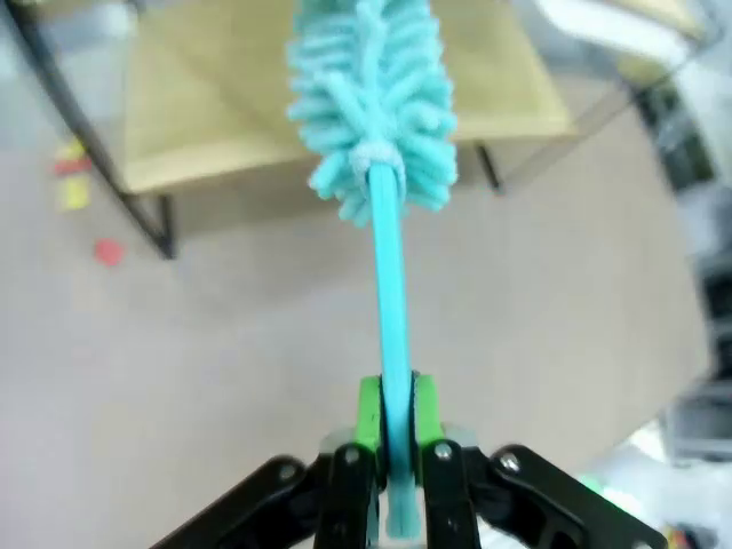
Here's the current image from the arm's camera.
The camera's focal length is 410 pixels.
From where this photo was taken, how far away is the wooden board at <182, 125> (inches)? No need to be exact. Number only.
11
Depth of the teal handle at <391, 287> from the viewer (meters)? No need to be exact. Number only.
0.13
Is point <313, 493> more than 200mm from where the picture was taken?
no
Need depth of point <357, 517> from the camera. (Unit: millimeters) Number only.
82
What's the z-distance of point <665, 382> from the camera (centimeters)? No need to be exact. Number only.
54
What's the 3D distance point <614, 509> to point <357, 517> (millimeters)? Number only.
60
